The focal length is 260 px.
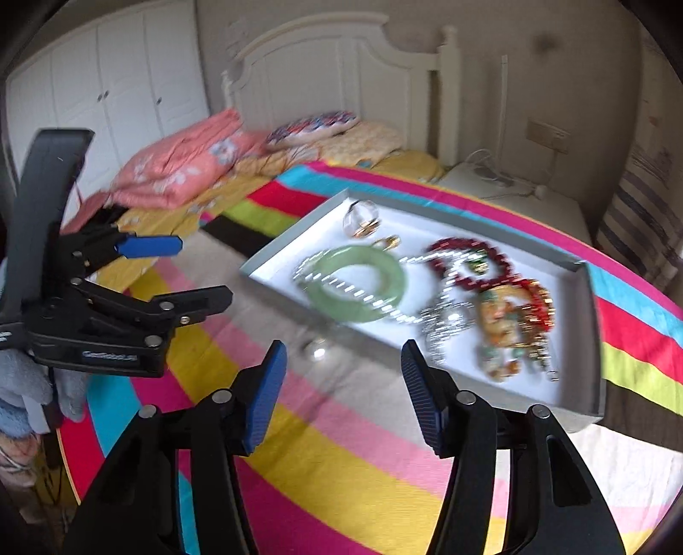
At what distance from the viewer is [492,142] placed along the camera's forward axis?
2.469ft

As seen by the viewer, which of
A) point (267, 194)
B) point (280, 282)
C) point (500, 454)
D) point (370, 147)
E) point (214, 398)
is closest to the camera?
point (214, 398)

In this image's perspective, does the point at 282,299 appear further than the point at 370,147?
No

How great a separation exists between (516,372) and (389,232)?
0.622 ft

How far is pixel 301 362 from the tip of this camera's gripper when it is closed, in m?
0.060

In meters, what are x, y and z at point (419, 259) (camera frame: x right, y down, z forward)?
(0.069, -0.021, 0.233)

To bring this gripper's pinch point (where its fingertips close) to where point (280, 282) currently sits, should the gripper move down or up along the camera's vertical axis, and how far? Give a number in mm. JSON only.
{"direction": "up", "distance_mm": 37}

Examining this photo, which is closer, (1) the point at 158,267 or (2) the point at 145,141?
(1) the point at 158,267

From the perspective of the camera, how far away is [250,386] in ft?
0.262

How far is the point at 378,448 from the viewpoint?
0.130 m

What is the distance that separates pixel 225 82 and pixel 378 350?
1996mm

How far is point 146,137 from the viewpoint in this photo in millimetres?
1346

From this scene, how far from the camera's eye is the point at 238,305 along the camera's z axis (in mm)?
221

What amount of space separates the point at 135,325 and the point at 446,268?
0.736 ft

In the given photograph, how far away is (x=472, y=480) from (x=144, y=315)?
136 mm

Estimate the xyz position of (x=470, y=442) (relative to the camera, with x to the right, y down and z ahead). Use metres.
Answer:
(0.033, 0.042, 0.053)

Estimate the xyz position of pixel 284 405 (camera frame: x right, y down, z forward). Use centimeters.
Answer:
(-3.8, 8.0, 15.4)

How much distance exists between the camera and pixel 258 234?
30.4 cm

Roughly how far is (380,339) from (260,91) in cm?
165.0

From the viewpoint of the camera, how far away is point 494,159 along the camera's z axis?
751 mm

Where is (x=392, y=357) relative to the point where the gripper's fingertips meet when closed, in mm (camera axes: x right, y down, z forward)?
(29, 10, 26)

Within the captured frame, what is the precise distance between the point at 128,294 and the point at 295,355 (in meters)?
0.244

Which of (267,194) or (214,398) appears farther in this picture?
(267,194)

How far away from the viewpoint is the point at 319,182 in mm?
398

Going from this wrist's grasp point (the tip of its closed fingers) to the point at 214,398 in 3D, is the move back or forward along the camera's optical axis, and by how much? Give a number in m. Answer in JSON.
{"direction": "back", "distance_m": 0.059}

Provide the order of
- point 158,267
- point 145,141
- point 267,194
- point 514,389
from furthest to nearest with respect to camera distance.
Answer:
point 145,141 → point 267,194 → point 158,267 → point 514,389

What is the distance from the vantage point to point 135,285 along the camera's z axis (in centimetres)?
25.7
